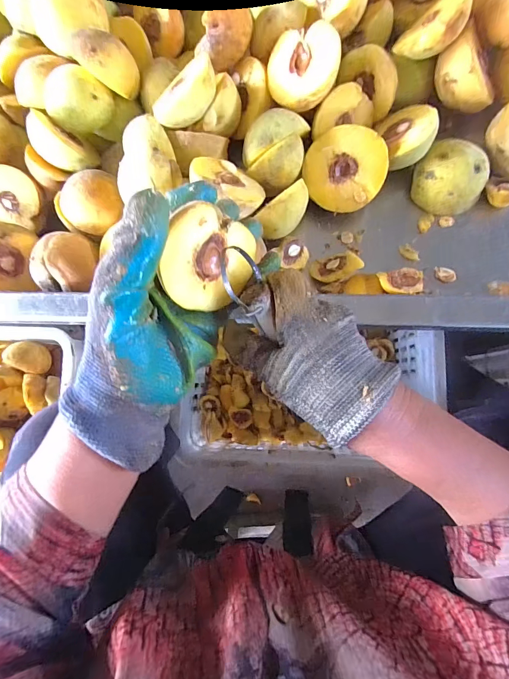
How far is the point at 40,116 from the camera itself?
0.320m

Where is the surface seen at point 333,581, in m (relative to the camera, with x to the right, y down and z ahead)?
(0.062, 0.190, 0.276)

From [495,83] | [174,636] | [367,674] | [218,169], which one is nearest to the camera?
[367,674]

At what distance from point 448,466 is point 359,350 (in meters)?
0.082

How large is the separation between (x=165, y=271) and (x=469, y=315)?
9.51 inches

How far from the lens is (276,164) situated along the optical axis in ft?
1.024

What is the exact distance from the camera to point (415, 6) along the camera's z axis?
0.337 metres

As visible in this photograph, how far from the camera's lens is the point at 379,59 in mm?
320

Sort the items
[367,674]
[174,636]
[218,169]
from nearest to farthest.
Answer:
1. [367,674]
2. [174,636]
3. [218,169]

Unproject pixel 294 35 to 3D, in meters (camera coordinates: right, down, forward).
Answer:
(0.035, -0.266, 0.309)

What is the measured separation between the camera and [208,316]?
23.8cm

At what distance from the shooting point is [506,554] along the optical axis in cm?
20.4

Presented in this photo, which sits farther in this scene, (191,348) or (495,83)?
(495,83)

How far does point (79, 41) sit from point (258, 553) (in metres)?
0.448

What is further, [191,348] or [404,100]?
[404,100]

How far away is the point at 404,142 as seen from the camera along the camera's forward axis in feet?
1.032

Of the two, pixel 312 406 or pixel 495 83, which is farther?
pixel 495 83

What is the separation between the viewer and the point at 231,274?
23.6 cm

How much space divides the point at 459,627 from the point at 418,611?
27mm

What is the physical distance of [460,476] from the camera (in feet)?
0.664

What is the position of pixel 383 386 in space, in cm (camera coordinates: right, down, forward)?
(7.4, 2.7, 20.3)

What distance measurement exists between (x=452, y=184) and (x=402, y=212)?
49 millimetres

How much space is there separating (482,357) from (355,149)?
1.696ft
